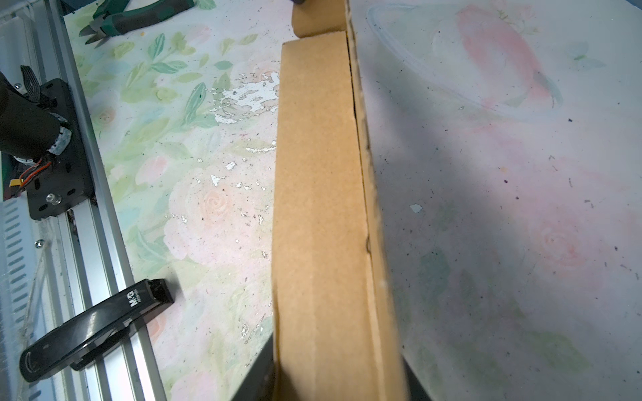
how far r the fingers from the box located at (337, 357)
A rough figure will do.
3 centimetres
